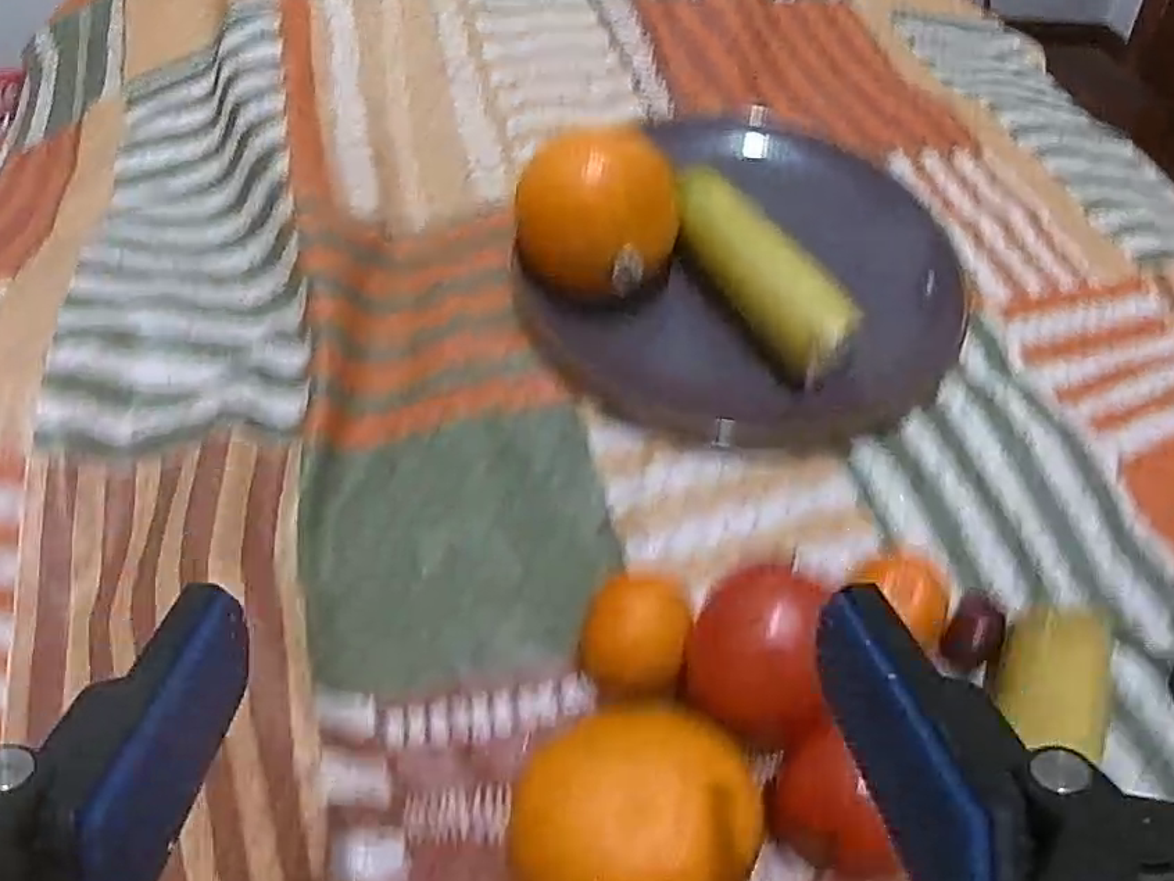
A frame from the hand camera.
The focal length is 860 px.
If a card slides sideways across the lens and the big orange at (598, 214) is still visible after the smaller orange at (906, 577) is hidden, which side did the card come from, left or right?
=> right
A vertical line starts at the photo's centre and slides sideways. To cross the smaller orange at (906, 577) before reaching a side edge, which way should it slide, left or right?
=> right
